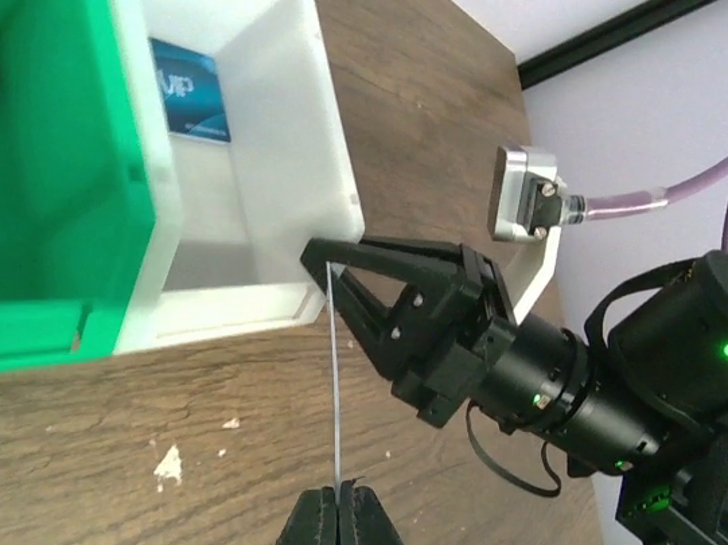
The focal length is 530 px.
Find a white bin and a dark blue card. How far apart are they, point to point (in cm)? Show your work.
White bin: at (241, 205), depth ≈ 31.3 cm
Dark blue card: at (187, 77), depth ≈ 29.4 cm
Offset across the image ≈ 7.3 cm
Depth offset = 31.3 − 29.4 = 1.9 cm
Distance = √(offset across the image² + depth offset²) = √(7.3² + 1.9²) = 7.5 cm
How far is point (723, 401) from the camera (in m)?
0.23
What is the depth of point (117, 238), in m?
0.18
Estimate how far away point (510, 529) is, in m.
0.51
